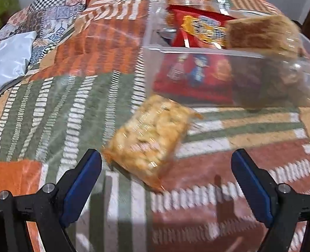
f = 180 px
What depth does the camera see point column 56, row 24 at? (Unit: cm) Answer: ~63.9 cm
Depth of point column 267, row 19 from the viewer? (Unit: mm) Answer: ~116 mm
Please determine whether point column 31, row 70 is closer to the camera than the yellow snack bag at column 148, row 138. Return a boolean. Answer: False
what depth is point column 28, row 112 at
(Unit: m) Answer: ~0.193 m
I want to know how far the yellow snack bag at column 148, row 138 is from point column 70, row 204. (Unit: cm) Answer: ~8.4 cm
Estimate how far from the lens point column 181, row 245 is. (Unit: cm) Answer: ~12.0 cm
